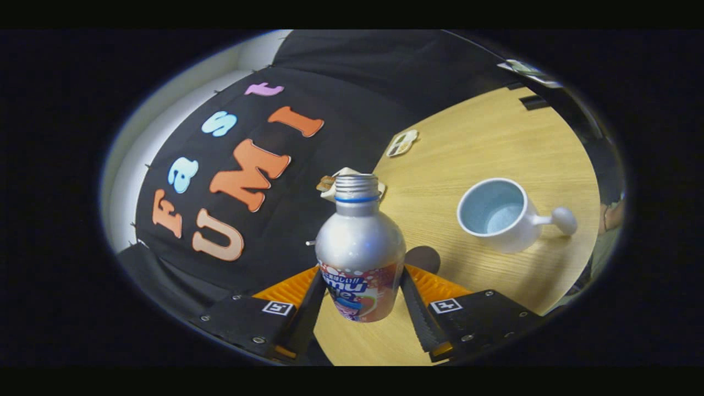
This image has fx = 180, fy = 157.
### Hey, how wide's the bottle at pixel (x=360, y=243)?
It measures about 5.8 centimetres.

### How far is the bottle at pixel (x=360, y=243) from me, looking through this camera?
Roughly 10.0 centimetres.

